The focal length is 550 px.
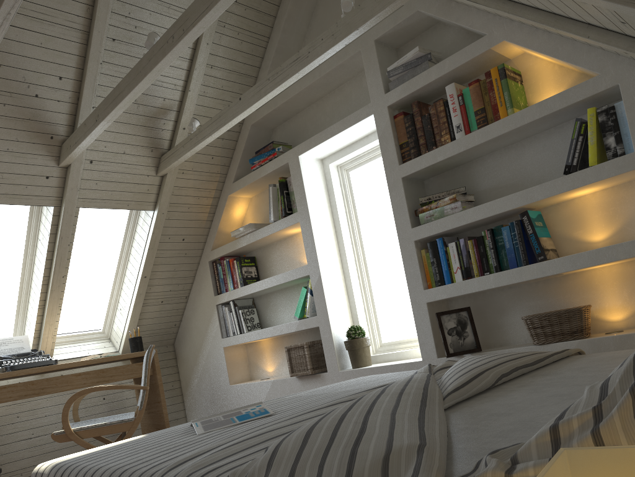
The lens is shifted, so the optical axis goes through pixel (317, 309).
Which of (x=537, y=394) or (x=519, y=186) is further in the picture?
(x=519, y=186)

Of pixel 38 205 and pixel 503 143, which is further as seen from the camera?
pixel 38 205

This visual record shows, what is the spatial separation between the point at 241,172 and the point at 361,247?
105 centimetres

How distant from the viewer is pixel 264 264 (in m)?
3.95

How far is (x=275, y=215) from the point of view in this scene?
11.5 ft

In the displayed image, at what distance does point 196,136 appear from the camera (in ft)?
10.2

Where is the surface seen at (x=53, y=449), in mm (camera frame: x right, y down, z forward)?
(-1823, 969, 3768)

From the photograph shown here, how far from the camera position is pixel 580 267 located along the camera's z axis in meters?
2.22

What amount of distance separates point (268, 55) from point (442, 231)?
66.9 inches

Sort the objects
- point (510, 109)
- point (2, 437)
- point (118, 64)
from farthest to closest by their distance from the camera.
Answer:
1. point (2, 437)
2. point (118, 64)
3. point (510, 109)

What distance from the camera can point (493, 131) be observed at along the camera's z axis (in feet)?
7.97

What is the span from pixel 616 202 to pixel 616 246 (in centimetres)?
28

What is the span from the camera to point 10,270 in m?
3.53

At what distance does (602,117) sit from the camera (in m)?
2.14

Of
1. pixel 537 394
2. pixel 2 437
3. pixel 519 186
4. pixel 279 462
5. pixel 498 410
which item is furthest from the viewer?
pixel 2 437

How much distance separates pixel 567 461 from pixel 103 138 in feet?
10.6

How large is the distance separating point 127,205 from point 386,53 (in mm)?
1825

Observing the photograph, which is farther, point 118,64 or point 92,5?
point 118,64

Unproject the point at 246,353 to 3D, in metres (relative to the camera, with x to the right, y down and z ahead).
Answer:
(-0.55, 0.34, 4.19)

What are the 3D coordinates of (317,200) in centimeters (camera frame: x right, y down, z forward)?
(0, -67, 336)

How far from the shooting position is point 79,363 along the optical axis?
11.3ft

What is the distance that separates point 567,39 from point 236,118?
5.20ft

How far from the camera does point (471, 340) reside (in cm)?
263
